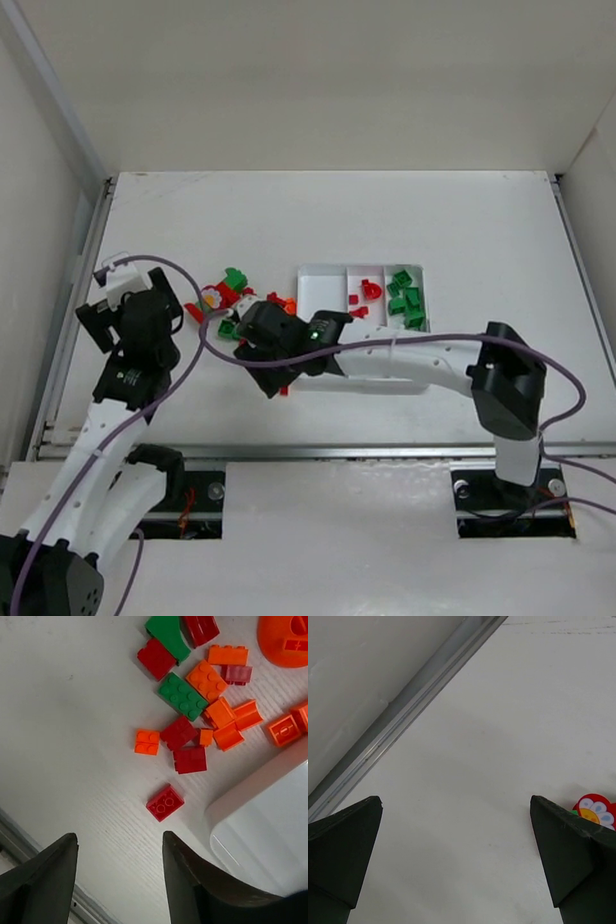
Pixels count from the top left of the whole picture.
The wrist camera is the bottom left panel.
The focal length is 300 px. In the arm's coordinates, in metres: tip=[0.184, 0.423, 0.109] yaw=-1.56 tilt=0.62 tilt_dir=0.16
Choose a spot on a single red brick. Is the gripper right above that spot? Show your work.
Single red brick: pixel (164, 802)
Where the gripper would land: (134, 797)
Error right in the picture ≈ 0.023 m
Error up in the picture ≈ -0.001 m
Picture right, in the arm's axes = (cos(yaw), sin(yaw)) = (cos(-1.56), sin(-1.56)) = (0.011, -1.000)
Picture up, in the arm's axes = (-sin(yaw), cos(yaw)) = (1.000, 0.011)
Move = error right * picture right + error up * picture up = 0.023 * (0.011, -1.000) + (-0.001) * (1.000, 0.011) = (-0.001, -0.023) m
Goal = tip + move = (0.184, 0.423) + (-0.001, -0.023) = (0.183, 0.400) m
Distance to move = sqrt((-0.001)^2 + (-0.023)^2) = 0.023 m
Lined up (within 0.02 m)? 0.023 >= 0.02, so no
